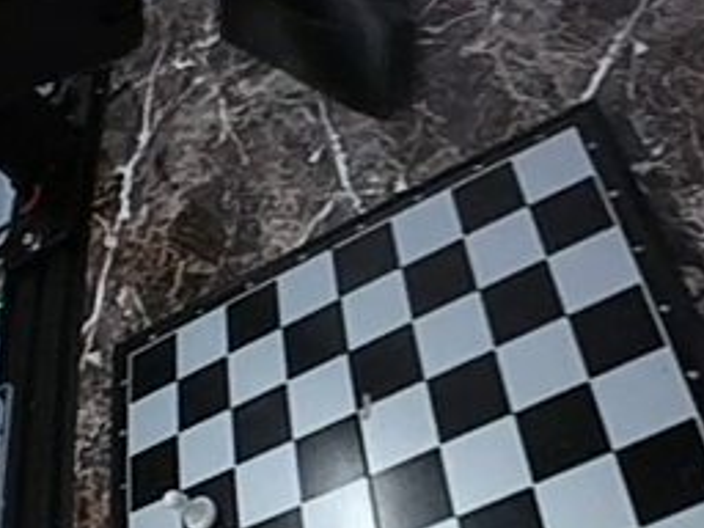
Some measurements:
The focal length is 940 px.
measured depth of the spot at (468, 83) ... 49 cm
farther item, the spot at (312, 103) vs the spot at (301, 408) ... the spot at (312, 103)
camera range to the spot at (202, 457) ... 42 cm
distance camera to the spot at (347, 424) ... 39 cm
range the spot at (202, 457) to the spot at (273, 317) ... 7 cm
